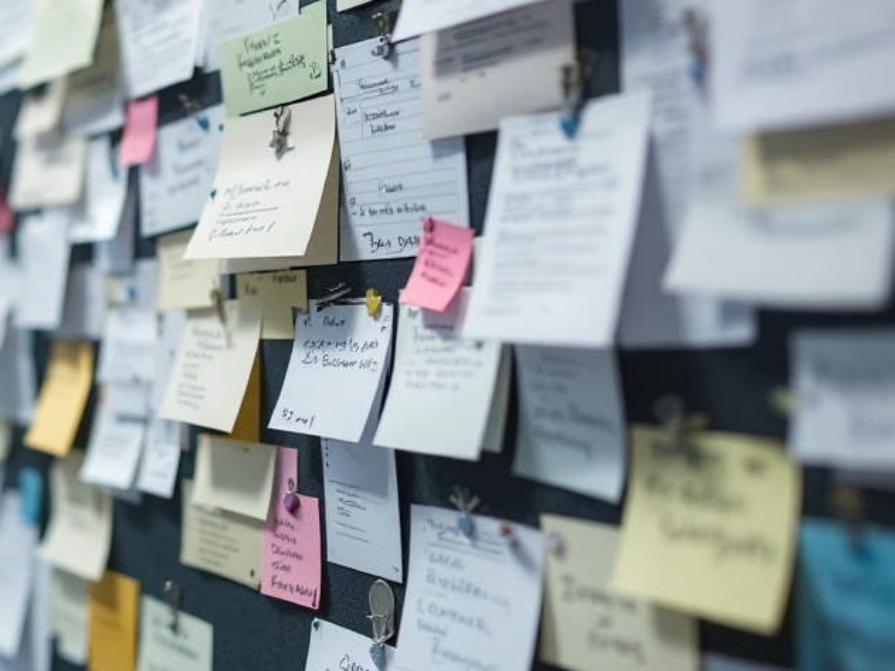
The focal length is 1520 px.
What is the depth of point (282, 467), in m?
0.796
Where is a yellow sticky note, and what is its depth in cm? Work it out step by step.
Position in the image: (711, 527)
Edge pixels: (653, 426), (756, 631)
Size in pixels = sqrt((756 - 653)**2 + (631 - 426)**2) = 229 px
True size ~ 9.0 cm
Distance from the camera = focal length * true size / size in pixels = 1520 * 9.0 / 229 = 59.7 cm
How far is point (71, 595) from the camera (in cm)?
98.7
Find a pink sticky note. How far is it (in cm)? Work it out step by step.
Position in the image: (292, 541)
Edge pixels: (287, 447), (298, 605)
Size in pixels = sqrt((298 - 287)**2 + (605 - 447)**2) = 158 px
True size ~ 8.1 cm
Distance from the camera = focal length * true size / size in pixels = 1520 * 8.1 / 158 = 77.9 cm
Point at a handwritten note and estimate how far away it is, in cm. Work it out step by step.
Position in the image: (389, 156)
Edge pixels: (375, 40), (404, 257)
Size in pixels = sqrt((404 - 375)**2 + (257 - 40)**2) = 219 px
True size ~ 10.5 cm
Distance from the camera = focal length * true size / size in pixels = 1520 * 10.5 / 219 = 72.9 cm
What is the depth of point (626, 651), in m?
0.622
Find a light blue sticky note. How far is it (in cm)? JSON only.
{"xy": [874, 624], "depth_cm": 55.4}
